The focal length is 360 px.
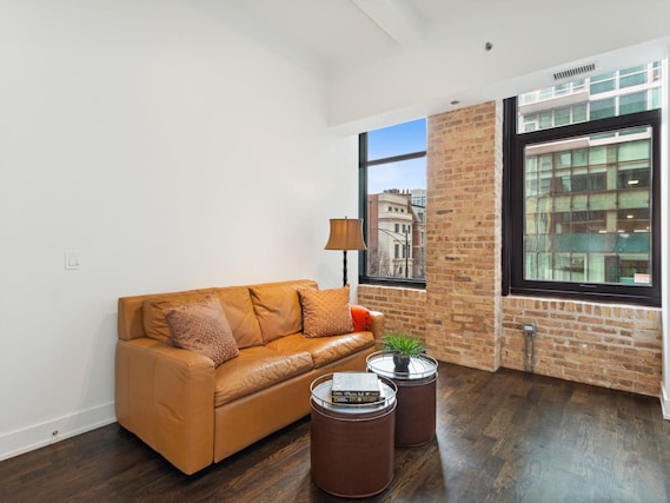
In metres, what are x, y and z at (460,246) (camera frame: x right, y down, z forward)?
(1.33, -0.05, 3.82)

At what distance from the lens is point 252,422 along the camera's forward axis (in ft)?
7.18

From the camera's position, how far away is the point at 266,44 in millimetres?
3651

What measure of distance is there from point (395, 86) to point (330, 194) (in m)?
1.41

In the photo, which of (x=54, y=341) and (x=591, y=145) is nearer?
(x=54, y=341)

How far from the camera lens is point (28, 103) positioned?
2218 millimetres

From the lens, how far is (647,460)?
213 cm

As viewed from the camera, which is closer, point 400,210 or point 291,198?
point 291,198

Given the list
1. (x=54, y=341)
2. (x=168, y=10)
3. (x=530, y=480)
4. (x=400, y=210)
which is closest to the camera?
(x=530, y=480)

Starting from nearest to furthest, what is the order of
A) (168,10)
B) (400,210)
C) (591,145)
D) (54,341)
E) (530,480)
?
(530,480) < (54,341) < (168,10) < (591,145) < (400,210)

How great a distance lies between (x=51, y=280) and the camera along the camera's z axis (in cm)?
231

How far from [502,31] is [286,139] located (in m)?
2.23

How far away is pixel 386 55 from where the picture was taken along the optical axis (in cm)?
389

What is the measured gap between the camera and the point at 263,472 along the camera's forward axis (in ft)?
6.63

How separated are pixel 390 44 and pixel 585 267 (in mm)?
3009

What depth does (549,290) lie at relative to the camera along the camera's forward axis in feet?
12.0

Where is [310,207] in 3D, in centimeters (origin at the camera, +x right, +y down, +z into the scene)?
(-29, -50, 420)

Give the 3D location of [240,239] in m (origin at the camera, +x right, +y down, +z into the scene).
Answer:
(-0.89, -0.11, 3.44)

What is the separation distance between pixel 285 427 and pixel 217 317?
0.89m

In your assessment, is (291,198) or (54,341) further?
(291,198)

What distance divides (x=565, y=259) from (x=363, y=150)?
2.83 m

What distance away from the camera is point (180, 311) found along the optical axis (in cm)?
228

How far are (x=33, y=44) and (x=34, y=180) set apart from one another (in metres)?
0.84
